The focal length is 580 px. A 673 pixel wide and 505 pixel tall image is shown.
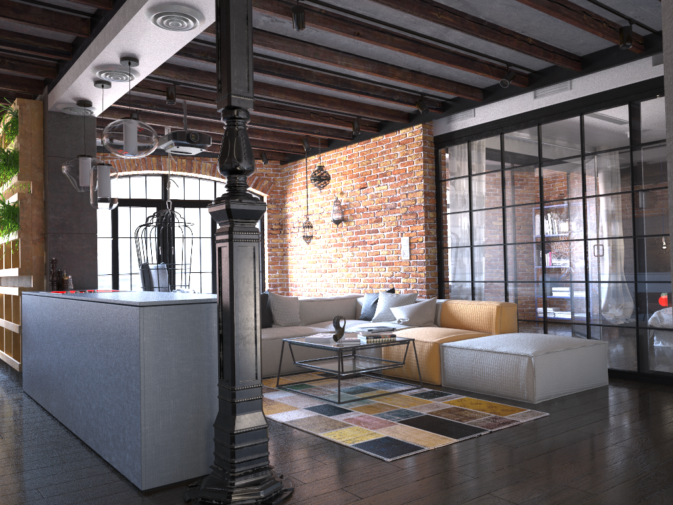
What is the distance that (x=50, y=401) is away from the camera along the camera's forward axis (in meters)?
4.02

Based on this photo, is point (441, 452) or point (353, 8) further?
point (353, 8)

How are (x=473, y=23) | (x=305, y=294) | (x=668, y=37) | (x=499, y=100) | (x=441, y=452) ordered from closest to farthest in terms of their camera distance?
1. (x=668, y=37)
2. (x=441, y=452)
3. (x=473, y=23)
4. (x=499, y=100)
5. (x=305, y=294)

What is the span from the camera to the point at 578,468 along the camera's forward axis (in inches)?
109

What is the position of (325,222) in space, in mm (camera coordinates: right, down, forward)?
(-147, -458, 7926)

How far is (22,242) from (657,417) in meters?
5.08

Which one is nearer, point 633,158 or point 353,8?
point 353,8

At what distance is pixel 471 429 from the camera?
11.3 feet

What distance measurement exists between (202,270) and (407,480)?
144 ft

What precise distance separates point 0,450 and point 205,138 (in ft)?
10.9

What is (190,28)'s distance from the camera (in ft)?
11.2

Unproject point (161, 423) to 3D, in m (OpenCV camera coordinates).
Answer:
(-0.79, 0.75, 2.62)

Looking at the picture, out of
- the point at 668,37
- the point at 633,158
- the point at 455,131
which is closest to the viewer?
the point at 668,37

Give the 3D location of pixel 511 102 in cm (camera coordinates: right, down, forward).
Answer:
(173, -152, 574)

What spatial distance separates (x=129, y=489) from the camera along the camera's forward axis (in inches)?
103

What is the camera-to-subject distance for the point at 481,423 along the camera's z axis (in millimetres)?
3553

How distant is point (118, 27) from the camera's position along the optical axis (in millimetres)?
3499

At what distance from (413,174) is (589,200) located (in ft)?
6.69

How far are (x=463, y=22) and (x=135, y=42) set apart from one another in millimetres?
2177

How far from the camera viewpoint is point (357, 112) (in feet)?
20.0

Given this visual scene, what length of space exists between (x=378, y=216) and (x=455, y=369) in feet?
9.31

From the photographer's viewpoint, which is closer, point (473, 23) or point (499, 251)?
point (473, 23)

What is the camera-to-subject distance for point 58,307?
3828 millimetres
